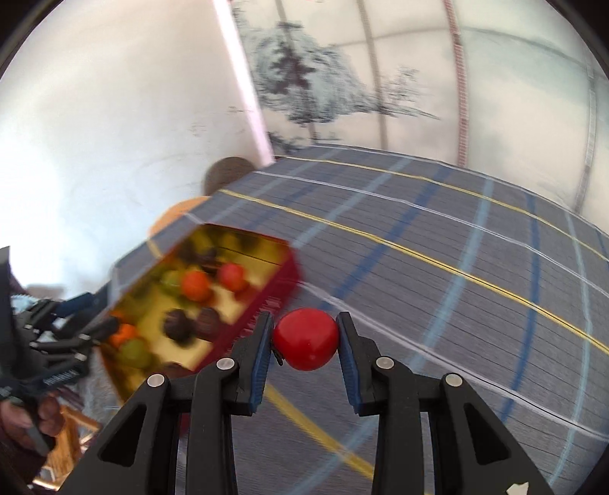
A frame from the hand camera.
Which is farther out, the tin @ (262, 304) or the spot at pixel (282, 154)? the spot at pixel (282, 154)
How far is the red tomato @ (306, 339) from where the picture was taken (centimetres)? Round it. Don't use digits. ten centimetres
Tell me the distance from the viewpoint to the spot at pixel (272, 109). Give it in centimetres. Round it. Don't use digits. one hundred forty-seven centimetres
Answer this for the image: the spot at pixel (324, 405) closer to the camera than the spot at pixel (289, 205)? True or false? true
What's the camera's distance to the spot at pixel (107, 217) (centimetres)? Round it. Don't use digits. one hundred sixteen centimetres
